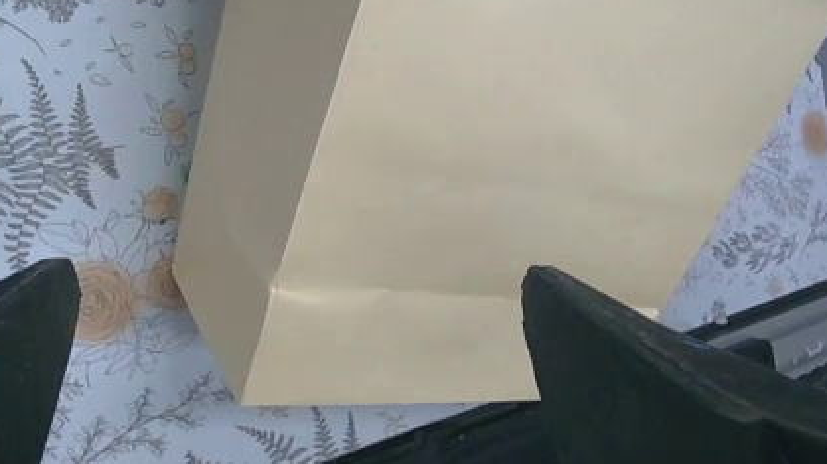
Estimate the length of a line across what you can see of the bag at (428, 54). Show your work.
Actual size ~ 24.1 cm
Edges: (226, 9), (767, 130)
Apparent size = sqrt((767 - 226)**2 + (130 - 9)**2) = 554 px
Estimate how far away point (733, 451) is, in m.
0.076
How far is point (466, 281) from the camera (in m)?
0.324
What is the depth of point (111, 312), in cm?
38.1
